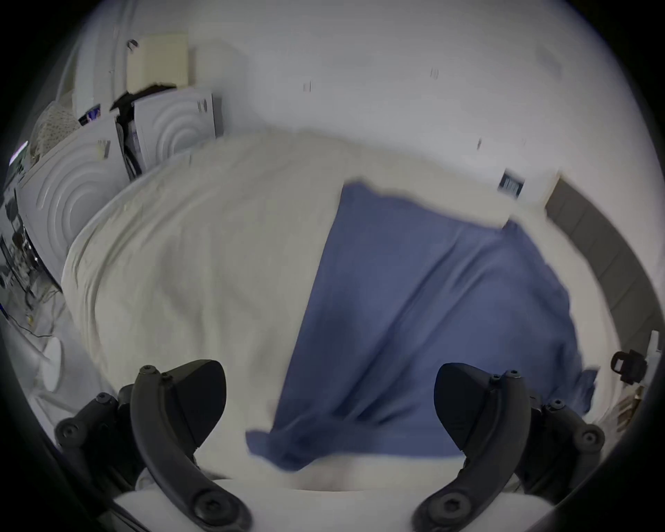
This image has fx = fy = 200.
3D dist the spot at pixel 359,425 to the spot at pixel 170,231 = 40.0 cm.
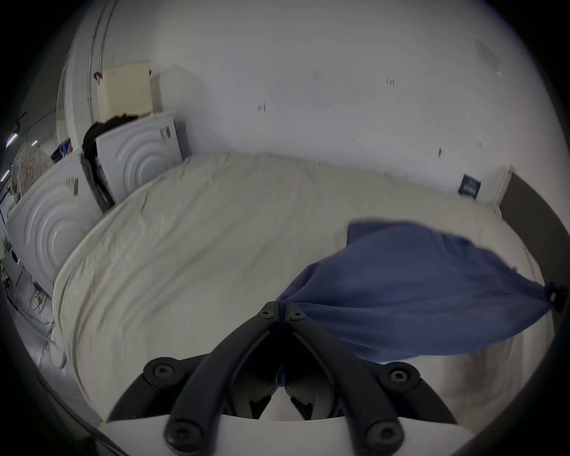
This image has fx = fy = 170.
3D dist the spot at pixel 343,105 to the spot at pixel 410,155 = 42.0 cm.
